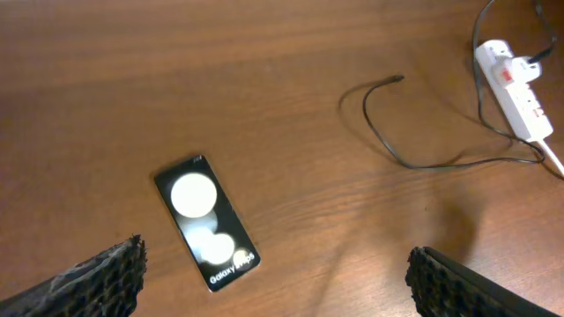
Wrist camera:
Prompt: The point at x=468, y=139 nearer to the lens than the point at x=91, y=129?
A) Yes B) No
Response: B

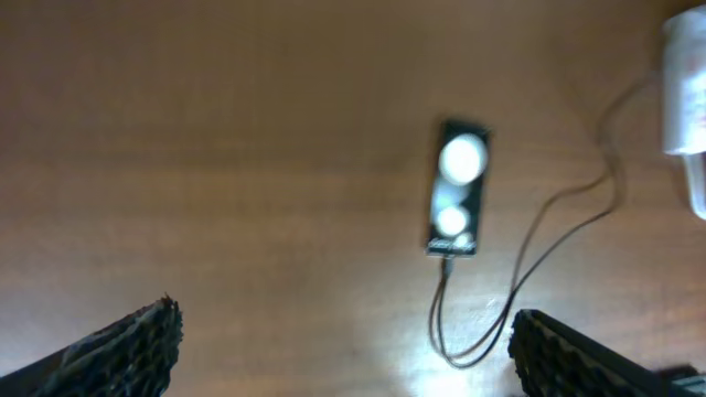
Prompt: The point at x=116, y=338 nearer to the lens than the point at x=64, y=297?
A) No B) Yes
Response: B

